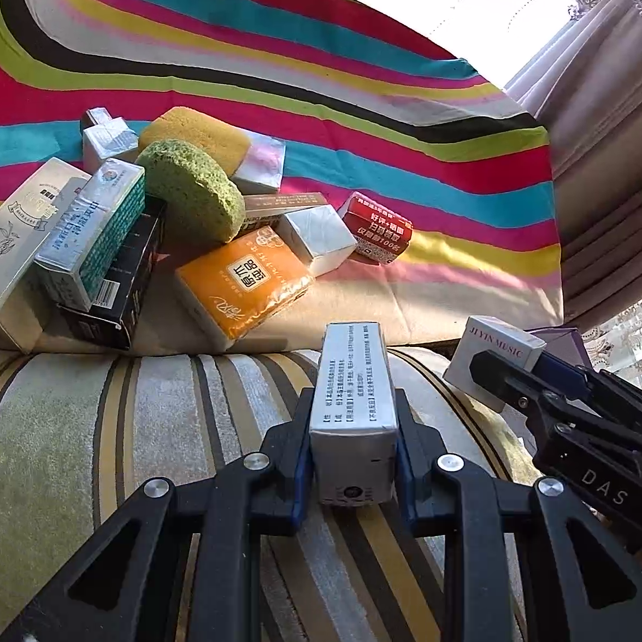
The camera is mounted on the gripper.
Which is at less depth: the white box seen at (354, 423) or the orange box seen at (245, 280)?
I'd say the white box.
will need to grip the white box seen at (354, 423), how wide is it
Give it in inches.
It measures about 1.0 inches.
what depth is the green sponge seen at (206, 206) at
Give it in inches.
Somewhere near 6.5 inches.
